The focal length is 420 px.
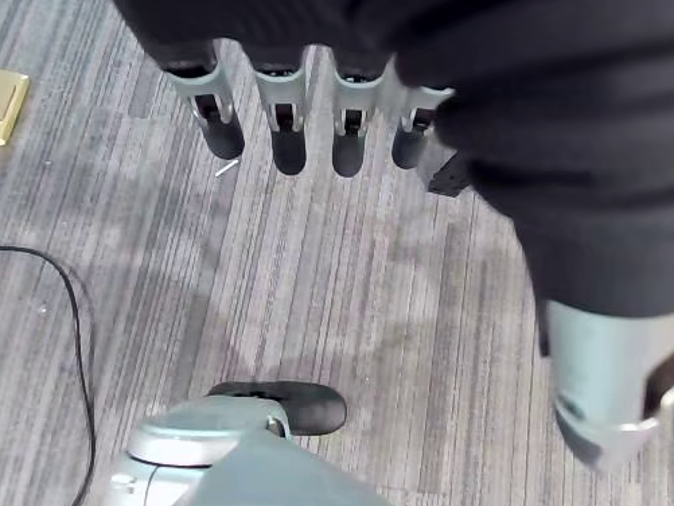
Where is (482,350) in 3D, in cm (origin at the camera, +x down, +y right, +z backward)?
(15.1, 22.4, -64.3)

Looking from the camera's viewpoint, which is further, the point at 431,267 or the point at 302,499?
the point at 431,267

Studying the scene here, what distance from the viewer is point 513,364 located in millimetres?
646

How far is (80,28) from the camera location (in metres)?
0.661

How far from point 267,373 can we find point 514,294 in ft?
1.321

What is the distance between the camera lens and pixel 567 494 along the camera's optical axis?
62.4cm

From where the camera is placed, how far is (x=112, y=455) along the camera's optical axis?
0.567 metres

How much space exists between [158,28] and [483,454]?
0.679 m

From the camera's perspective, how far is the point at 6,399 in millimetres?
564

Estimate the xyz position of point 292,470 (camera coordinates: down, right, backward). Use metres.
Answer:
(0.114, -0.023, -0.219)

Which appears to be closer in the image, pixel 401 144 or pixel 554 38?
pixel 554 38

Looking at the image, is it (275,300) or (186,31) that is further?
(275,300)

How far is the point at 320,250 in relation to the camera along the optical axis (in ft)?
2.074

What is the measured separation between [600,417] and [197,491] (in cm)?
19.0

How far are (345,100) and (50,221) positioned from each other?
2.026 feet

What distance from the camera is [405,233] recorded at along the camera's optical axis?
0.659 metres

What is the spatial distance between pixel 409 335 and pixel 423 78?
597mm

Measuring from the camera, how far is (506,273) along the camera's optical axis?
667mm

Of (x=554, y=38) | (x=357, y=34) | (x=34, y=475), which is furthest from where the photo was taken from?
(x=34, y=475)

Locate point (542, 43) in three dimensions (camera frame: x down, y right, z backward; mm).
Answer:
(-23, 22, -46)

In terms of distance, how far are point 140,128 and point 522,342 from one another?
0.675 m

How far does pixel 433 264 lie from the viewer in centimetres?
65.6

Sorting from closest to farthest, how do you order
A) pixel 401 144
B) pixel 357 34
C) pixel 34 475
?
pixel 357 34 < pixel 401 144 < pixel 34 475
